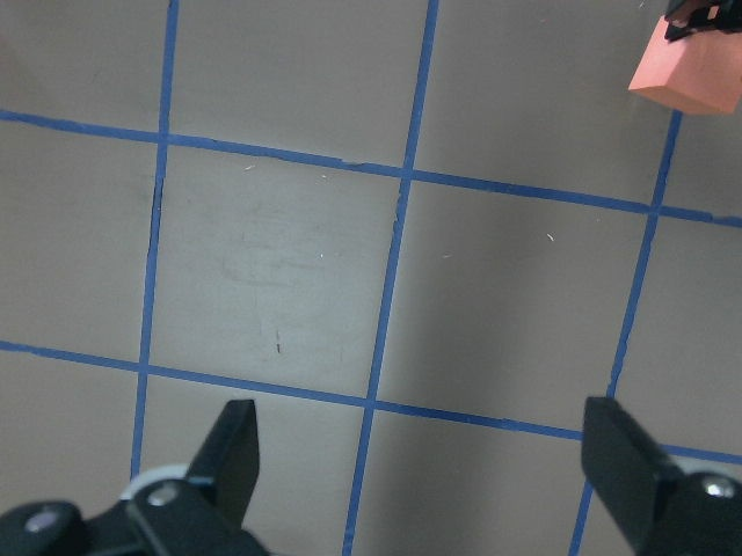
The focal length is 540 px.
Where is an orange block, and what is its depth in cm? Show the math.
Location: (691, 74)
Opposite edges: (681, 110), (696, 33)
Size in pixels = sqrt((696 - 681)**2 + (110 - 33)**2) = 78 px
Real size ~ 6.3 cm
Distance = focal length * real size / size in pixels = 540 * 6.3 / 78 = 43.6 cm
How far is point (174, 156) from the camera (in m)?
0.53
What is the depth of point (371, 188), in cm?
52.7
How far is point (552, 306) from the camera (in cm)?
53.9
